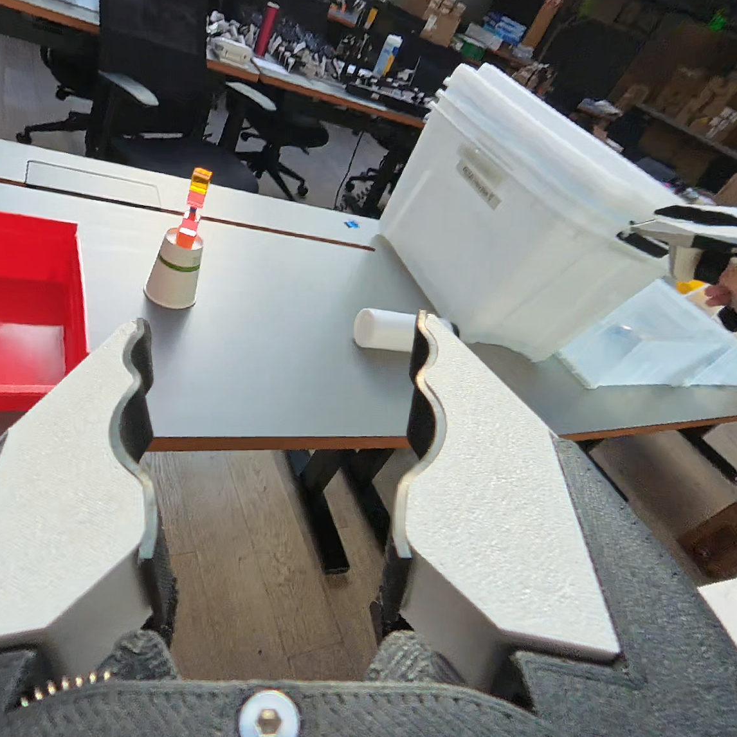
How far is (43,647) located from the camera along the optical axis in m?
0.056

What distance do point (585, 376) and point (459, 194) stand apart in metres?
0.544

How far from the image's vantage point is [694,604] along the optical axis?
0.239 feet

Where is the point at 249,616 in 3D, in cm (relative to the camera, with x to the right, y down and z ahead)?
(-31.4, 62.4, 127.8)

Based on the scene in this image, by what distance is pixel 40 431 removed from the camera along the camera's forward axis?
0.084 m

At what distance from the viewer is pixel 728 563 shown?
7.372 feet

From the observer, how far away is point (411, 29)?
4462mm

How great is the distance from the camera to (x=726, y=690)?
6.4 centimetres

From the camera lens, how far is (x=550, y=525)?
8.0 centimetres

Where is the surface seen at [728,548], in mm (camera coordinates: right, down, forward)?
(1324, 681, 2245)

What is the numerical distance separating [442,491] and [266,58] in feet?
9.136

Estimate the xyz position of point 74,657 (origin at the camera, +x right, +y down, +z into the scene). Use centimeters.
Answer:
(-3.7, 3.6, 6.0)

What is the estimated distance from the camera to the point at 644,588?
0.241 ft

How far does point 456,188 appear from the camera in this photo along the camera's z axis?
1.153 m
